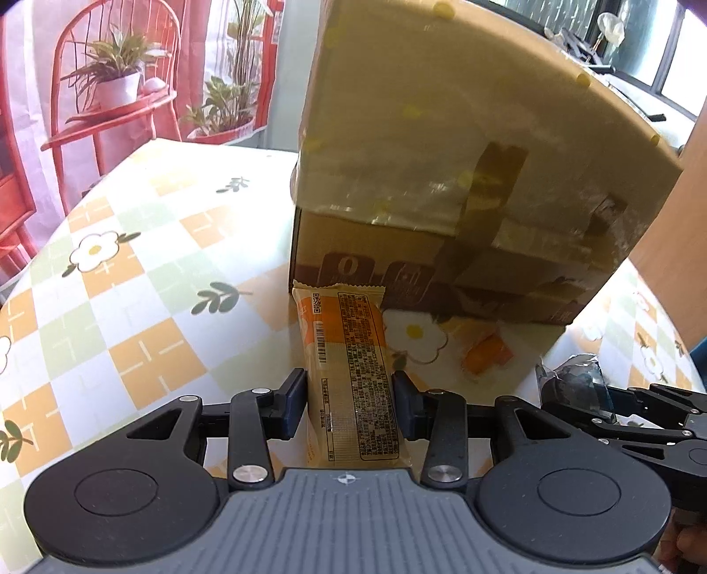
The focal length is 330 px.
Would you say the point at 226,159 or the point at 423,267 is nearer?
the point at 423,267

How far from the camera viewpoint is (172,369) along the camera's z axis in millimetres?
184

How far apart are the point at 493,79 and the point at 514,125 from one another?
0.098ft

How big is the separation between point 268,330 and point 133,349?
97 millimetres

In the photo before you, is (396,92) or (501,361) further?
(501,361)

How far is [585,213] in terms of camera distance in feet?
0.611

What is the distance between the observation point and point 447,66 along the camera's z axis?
123 mm

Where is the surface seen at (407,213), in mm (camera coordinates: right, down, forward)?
(32, -48, 187)

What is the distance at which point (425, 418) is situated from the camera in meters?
0.099

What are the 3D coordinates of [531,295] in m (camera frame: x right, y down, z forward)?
(0.150, -0.001, 0.247)

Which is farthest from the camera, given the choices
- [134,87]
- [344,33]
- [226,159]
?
[134,87]

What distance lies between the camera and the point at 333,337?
15.1 centimetres

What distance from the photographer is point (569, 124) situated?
0.463 ft

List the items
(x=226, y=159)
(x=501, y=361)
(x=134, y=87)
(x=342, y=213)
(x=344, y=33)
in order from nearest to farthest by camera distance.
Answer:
(x=344, y=33) < (x=342, y=213) < (x=501, y=361) < (x=226, y=159) < (x=134, y=87)

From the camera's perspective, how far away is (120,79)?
53.7 centimetres

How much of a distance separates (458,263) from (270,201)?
0.673 feet

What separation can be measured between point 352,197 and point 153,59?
0.884 metres

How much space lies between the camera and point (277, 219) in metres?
0.308

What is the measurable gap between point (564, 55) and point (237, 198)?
12.25 inches

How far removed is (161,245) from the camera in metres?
0.252

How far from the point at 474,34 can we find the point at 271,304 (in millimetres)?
214

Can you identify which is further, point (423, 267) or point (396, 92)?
point (423, 267)

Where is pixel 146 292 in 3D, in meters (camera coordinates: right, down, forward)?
(-0.156, -0.003, 0.217)
